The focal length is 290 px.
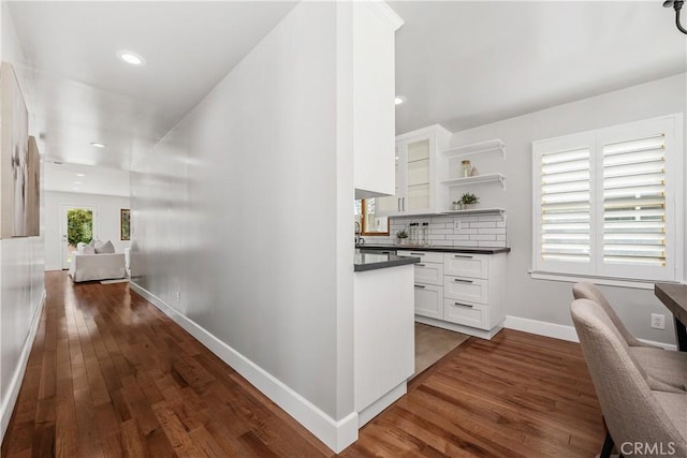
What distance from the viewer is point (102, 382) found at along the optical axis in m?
2.09

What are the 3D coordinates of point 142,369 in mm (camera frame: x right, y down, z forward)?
(-1583, 1106, 2264)

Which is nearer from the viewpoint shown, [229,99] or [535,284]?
[229,99]

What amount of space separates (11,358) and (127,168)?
508 centimetres

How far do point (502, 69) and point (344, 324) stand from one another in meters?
2.39

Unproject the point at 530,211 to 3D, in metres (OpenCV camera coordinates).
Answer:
(2.03, -0.19, 3.12)

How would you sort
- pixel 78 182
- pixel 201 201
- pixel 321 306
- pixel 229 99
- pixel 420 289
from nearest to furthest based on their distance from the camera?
pixel 321 306 → pixel 229 99 → pixel 201 201 → pixel 420 289 → pixel 78 182

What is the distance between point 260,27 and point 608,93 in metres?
3.15

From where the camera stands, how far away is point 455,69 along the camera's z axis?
7.77 feet

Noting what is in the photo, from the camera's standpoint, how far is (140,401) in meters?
1.84

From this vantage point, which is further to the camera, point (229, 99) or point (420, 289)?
point (420, 289)

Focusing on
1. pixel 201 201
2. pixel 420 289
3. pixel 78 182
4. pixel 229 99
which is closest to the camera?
pixel 229 99

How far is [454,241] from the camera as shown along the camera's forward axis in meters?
3.67

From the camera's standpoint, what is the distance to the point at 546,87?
2633mm

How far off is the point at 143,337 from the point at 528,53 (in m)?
4.27

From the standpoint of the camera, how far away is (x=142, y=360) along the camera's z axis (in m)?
2.41

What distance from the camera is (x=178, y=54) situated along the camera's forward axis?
2.15 m

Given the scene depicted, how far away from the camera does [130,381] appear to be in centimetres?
209

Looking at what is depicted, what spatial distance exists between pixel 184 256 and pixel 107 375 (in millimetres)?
1306

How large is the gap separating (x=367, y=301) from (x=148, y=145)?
4.35 m

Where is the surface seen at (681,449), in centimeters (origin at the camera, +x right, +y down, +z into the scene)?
(85, 55, 72)

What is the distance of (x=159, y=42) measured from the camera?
202 cm

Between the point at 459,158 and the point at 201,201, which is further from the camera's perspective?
the point at 459,158
